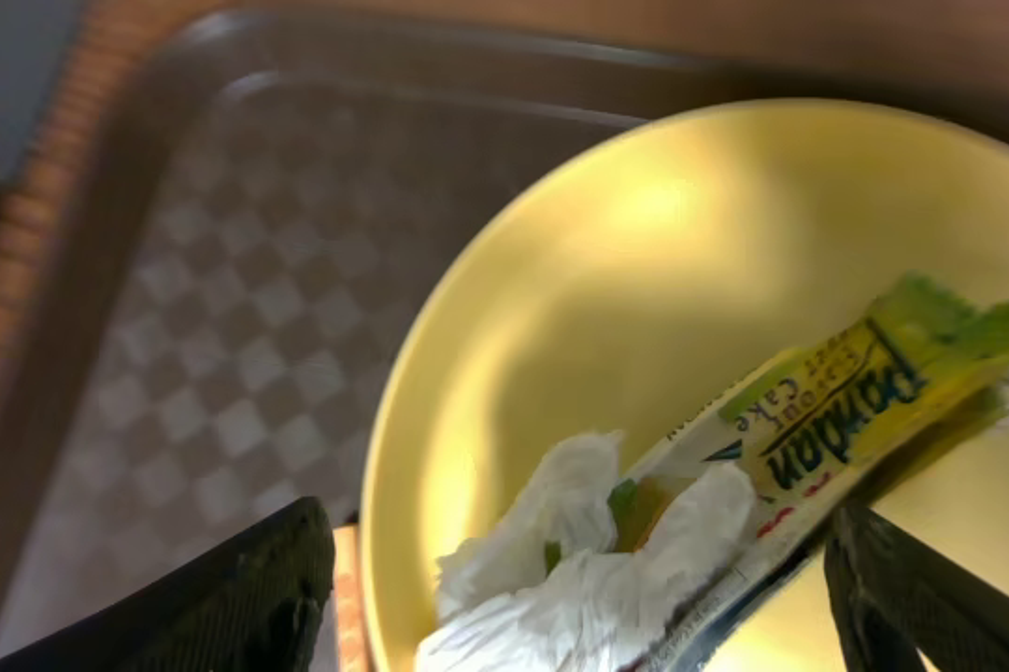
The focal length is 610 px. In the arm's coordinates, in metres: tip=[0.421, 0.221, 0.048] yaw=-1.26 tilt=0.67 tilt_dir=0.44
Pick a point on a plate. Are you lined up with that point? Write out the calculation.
Plate: pixel (703, 245)
Where the gripper would land if lowered vertically: (588, 536)
Error right in the picture ~ 0.028 m
Error up in the picture ~ 0.069 m
Picture right, in the arm's axes = (cos(yaw), sin(yaw)) = (cos(-1.26), sin(-1.26)) = (0.306, -0.952)
Picture up, in the arm's axes = (-sin(yaw), cos(yaw)) = (0.952, 0.306)
Move = error right * picture right + error up * picture up = 0.028 * (0.306, -0.952) + 0.069 * (0.952, 0.306) = (0.074, -0.006) m
Goal = tip + move = (0.421, 0.221) + (0.074, -0.006) = (0.495, 0.215) m
Length of the move = sqrt(0.074**2 + (-0.006)**2) = 0.074 m
Lined up (within 0.02 m)? 0.074 >= 0.02, so no
